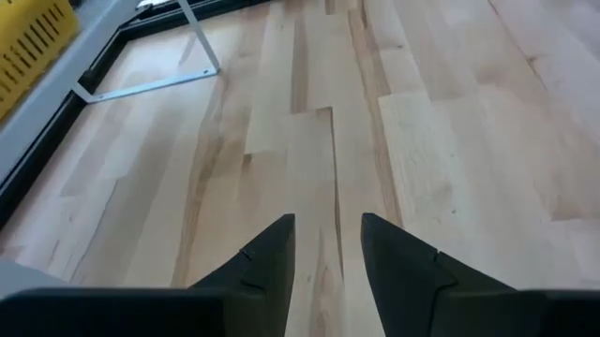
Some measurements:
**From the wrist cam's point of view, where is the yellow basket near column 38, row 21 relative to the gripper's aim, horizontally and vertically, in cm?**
left 16.3 centimetres, up 7.8 centimetres

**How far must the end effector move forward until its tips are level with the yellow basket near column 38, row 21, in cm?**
9.6 centimetres

